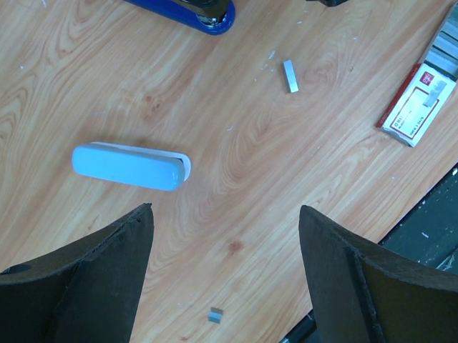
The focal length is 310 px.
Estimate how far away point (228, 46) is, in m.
0.290
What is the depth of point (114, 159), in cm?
27.2
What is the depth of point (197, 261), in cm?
33.8
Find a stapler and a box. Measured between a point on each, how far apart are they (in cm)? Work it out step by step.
Stapler: at (206, 14), depth ~ 24.7 cm
Box: at (430, 83), depth ~ 28.0 cm
Gap in the image plane ~ 20.8 cm
Depth gap = 28.0 - 24.7 = 3.3 cm
Distance = sqrt(gap in the image plane**2 + depth gap**2) = sqrt(20.8**2 + 3.3**2) = 21.1 cm
